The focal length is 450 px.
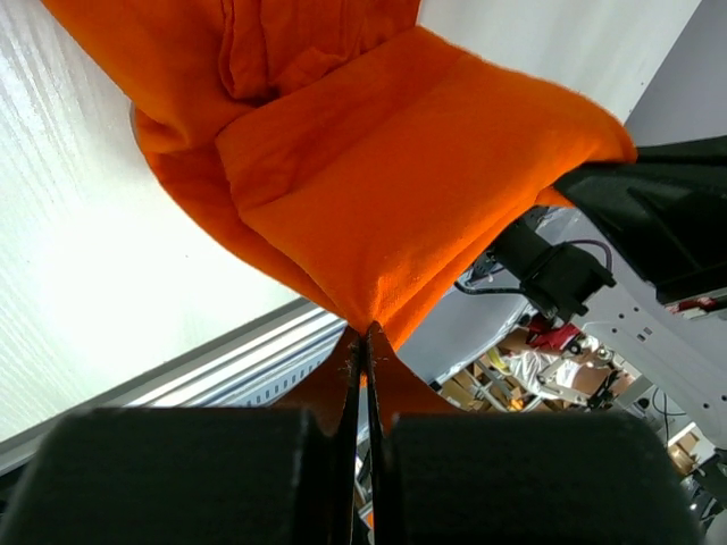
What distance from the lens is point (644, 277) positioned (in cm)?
22.1

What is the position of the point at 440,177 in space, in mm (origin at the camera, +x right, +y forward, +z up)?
(29, 175, 37)

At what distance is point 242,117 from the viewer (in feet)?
0.61

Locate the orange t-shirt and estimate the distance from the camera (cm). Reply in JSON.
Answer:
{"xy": [375, 182], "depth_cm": 17.4}

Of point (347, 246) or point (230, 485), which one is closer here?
point (230, 485)

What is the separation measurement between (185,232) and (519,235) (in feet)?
1.43

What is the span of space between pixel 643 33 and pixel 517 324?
0.80 metres

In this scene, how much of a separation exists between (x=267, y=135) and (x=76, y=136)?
0.284 feet

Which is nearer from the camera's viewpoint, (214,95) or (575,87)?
(214,95)

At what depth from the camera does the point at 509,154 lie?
17.9 centimetres

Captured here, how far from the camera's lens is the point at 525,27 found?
1.135 feet

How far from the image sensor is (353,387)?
0.09 meters

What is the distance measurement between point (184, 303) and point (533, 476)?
31.2cm

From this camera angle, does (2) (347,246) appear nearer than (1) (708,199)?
Yes

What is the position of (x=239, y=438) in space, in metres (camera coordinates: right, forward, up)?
(-0.009, 0.033, -0.012)

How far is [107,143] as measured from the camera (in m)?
0.20

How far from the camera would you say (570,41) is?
403 mm

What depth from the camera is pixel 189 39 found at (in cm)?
17.7
